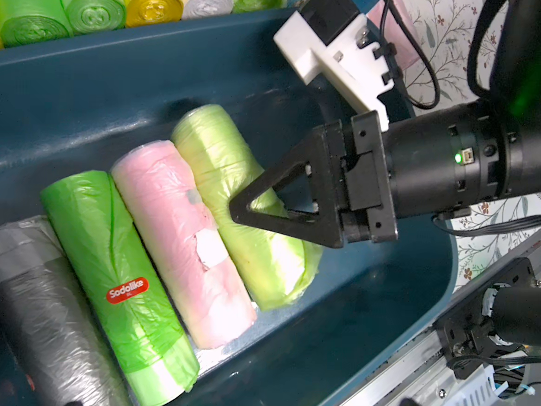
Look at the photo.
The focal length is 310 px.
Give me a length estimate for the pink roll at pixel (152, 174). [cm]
Probably 12.9 cm.

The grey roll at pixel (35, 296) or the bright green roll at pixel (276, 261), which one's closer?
The grey roll is nearer the lens.

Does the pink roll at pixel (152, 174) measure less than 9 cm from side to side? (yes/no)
Yes

